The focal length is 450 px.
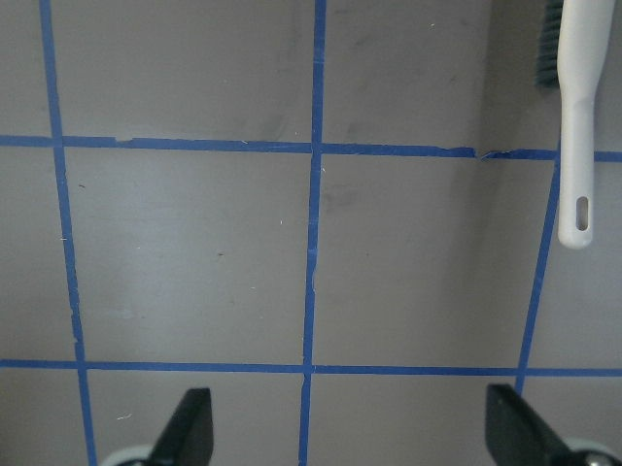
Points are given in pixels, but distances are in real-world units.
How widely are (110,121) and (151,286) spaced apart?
6.57 inches

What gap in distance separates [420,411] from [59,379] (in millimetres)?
402

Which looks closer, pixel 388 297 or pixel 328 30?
pixel 328 30

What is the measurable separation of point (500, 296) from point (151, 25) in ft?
1.409

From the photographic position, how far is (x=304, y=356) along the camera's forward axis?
19.30 inches

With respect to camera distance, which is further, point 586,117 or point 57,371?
point 57,371

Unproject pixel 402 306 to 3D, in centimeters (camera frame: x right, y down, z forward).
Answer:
(9.6, 7.6, 47.6)

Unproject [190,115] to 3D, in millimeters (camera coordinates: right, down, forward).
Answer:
(-114, -111, 419)

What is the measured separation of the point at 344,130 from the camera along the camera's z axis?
1.398 ft

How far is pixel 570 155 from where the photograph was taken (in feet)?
1.209

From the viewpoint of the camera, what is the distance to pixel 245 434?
516 millimetres

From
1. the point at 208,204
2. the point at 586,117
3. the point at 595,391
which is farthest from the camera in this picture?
the point at 595,391

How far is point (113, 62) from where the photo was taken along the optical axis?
15.97 inches

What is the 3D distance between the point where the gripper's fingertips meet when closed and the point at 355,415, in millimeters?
383

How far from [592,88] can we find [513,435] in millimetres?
346

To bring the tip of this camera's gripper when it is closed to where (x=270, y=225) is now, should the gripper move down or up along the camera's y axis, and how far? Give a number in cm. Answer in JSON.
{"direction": "up", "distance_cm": 6.7}

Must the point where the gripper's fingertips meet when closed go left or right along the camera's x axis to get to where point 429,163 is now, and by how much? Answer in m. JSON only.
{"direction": "right", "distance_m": 0.101}

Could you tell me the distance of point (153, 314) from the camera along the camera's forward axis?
0.473m

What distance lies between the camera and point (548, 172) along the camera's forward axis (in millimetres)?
440

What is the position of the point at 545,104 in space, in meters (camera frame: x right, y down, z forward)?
(0.219, -0.123, 0.423)

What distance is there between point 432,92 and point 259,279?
247mm

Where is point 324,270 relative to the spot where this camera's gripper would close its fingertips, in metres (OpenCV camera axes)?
(0.000, -0.021, 0.303)

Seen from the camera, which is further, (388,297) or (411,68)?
(388,297)

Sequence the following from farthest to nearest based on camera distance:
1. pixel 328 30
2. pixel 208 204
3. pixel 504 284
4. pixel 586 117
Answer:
1. pixel 504 284
2. pixel 208 204
3. pixel 328 30
4. pixel 586 117

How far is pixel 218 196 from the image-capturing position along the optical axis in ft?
1.446

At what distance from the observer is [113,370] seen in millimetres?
490

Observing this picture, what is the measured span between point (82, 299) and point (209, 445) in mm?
386
